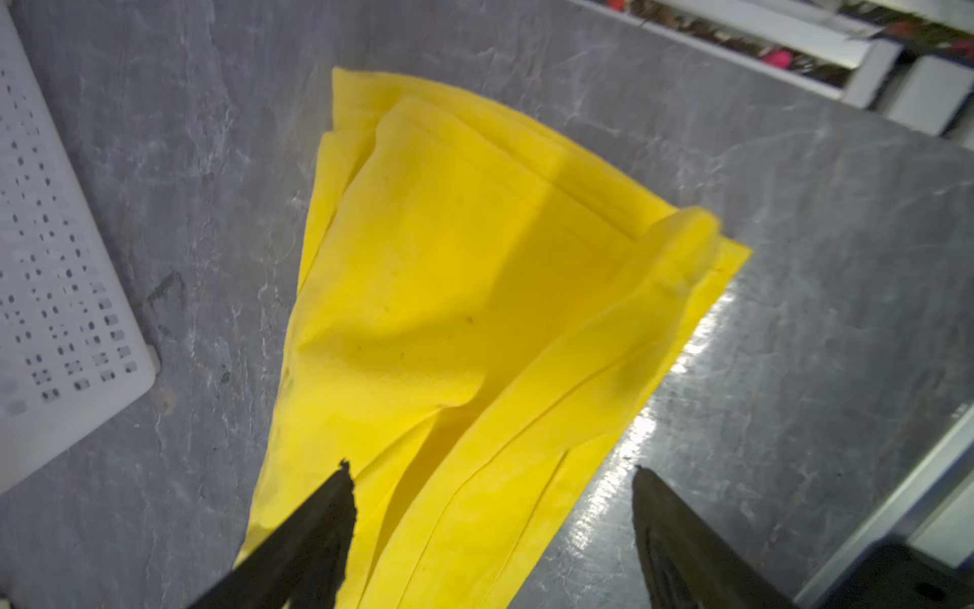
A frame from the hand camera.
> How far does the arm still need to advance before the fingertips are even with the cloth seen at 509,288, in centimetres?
9.6 cm
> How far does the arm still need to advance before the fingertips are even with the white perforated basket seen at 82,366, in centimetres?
10.1 cm
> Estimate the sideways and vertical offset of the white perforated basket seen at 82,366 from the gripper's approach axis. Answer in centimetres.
24.4 cm to the left, then 3.8 cm down
